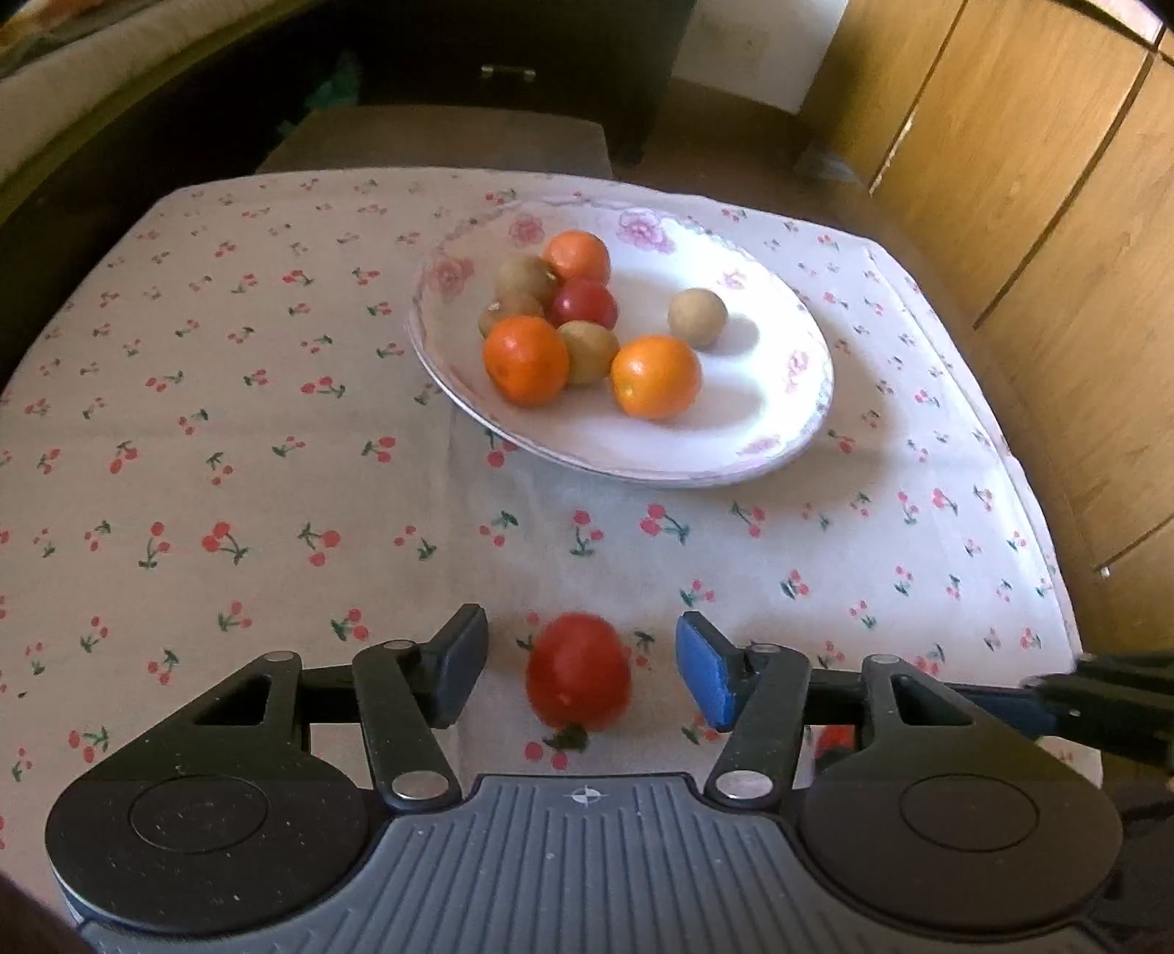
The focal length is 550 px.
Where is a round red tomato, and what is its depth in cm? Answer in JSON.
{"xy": [579, 682], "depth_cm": 14.0}
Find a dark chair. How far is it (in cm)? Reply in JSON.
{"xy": [439, 139], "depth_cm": 36.0}
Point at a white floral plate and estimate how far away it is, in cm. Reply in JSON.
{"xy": [793, 410], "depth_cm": 21.5}
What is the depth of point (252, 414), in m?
0.192
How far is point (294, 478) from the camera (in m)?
0.182
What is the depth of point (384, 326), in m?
0.233
